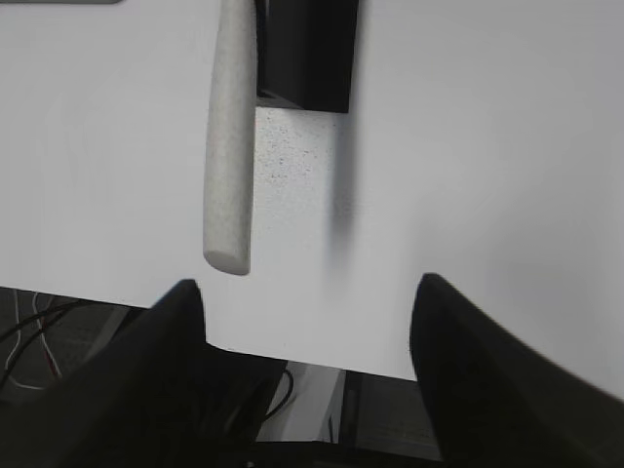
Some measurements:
farther from viewpoint point [159, 153] vs point [543, 415] = point [159, 153]
point [165, 116] camera range (centimeters) = 35.1
sensor-to-point [500, 245] distance (centimeters) = 32.9
point [21, 93] camera distance (centimeters) = 36.6
closer to camera (point [490, 330] vs point [492, 267]) = point [490, 330]
